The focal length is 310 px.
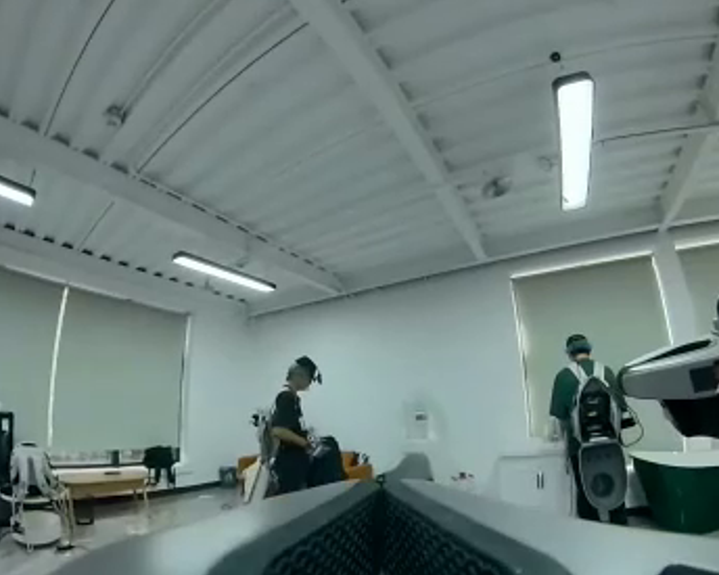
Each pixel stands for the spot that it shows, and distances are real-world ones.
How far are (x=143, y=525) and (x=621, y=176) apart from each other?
6.022 meters

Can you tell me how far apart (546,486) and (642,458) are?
0.974 meters

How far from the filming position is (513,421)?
3.069 metres

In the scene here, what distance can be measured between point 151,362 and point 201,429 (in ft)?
4.340

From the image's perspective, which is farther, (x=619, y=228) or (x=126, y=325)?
(x=126, y=325)

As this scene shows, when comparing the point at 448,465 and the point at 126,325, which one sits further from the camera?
the point at 126,325

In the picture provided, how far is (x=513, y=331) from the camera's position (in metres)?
3.425

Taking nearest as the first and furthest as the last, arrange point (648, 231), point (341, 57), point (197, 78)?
point (341, 57) < point (197, 78) < point (648, 231)

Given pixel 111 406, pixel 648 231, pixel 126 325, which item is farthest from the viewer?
pixel 126 325

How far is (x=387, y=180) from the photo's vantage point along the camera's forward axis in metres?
2.662

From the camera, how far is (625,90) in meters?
1.519

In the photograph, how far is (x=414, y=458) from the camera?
9.293ft

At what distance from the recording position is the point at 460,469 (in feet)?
10.335

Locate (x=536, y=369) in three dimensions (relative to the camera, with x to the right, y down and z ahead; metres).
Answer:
(2.011, 0.907, 3.187)

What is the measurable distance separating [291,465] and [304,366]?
0.819 meters

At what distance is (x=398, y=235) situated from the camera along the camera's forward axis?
140.51 inches

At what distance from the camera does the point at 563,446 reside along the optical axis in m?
2.358

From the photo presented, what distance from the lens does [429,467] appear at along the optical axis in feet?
8.791

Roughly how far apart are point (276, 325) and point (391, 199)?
11.184ft

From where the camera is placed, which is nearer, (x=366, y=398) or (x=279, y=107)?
(x=279, y=107)

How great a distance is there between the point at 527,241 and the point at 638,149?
1.582 m

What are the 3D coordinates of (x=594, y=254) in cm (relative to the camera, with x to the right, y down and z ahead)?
(279.7, -46.7, 321.8)

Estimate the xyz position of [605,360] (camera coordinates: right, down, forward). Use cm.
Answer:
(271.6, 76.2, 284.0)
